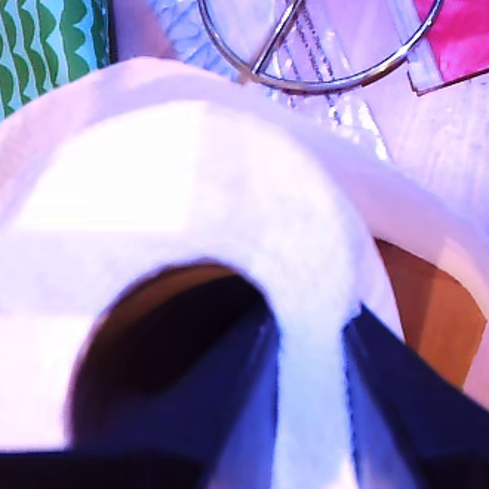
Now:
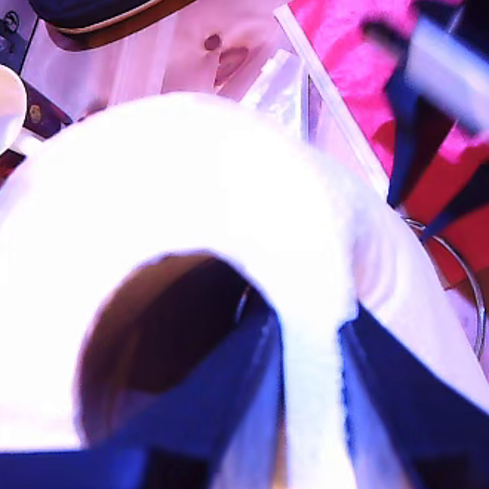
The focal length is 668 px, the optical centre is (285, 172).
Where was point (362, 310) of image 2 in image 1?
moved
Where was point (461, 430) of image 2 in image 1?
on the gripper
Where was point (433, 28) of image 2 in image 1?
out of view
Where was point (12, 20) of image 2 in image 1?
out of view
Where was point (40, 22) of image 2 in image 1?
out of view
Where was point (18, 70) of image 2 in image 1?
out of view
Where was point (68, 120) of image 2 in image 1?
out of view
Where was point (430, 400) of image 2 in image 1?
on the gripper
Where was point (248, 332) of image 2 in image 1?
on the gripper
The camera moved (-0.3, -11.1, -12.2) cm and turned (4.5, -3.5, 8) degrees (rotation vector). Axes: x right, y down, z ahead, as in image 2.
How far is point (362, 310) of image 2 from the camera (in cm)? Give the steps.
Same point in image 1: it moved, so can't triangulate
Estimated depth: about 12.3 cm
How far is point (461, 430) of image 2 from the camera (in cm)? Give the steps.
Same point in image 1: it moves with the camera, so can't triangulate
Estimated depth: about 8.2 cm
